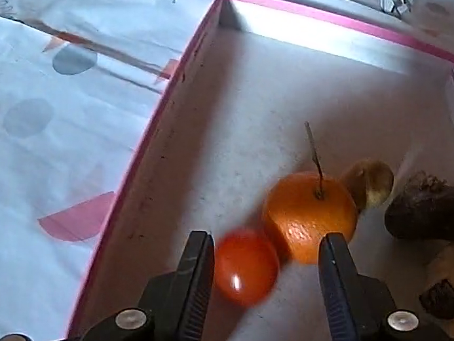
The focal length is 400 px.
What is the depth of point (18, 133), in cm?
19.4
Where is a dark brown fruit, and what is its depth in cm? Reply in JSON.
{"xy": [435, 214], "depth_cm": 17.0}
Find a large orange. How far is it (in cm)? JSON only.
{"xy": [310, 218], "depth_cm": 15.7}
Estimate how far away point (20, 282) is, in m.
0.141
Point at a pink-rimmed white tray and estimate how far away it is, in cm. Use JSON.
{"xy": [163, 113], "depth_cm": 19.3}
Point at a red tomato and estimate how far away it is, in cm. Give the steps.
Location: (246, 267)
Opposite edges: (247, 307), (248, 228)
Size in pixels = sqrt((248 - 247)^2 + (307 - 228)^2) = 79 px
Real size ≈ 3.1 cm
Distance from the camera = focal length * real size / size in pixels = 400 * 3.1 / 79 = 15.7 cm
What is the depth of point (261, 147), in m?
0.218
